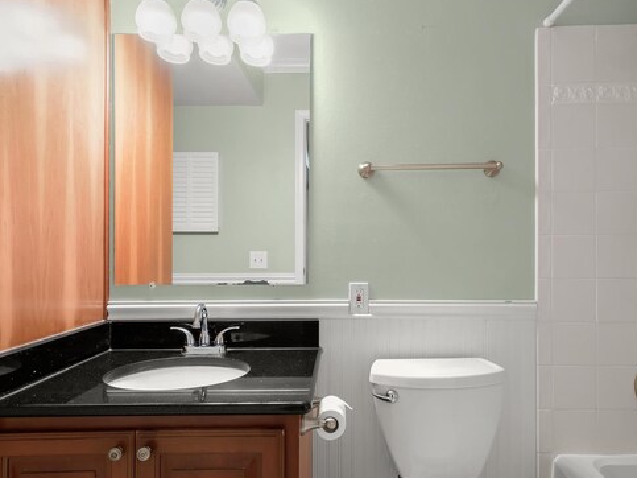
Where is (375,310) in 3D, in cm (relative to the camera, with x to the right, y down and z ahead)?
(20, 25, 180)

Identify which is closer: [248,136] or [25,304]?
[25,304]

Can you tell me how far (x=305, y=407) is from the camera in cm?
116

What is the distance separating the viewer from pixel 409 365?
1659 millimetres

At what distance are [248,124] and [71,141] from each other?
0.56 meters

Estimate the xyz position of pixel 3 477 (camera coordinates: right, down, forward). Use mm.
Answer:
(-699, 529, 1162)

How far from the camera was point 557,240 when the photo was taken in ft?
5.77

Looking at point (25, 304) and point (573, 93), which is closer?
point (25, 304)

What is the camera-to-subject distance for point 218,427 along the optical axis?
3.86 feet

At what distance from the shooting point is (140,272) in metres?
1.84

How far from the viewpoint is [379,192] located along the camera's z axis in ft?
5.97

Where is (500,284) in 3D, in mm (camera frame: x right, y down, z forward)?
(646, 162, 1804)

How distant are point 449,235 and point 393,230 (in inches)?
7.8

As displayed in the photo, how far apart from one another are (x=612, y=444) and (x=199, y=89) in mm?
1889

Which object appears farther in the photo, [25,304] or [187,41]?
[187,41]

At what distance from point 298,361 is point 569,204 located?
1068mm

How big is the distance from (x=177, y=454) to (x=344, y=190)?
1018 millimetres

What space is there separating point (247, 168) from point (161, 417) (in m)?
0.91

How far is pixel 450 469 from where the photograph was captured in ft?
5.13

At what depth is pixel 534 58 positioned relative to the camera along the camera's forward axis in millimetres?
1792

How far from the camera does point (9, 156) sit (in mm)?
1315
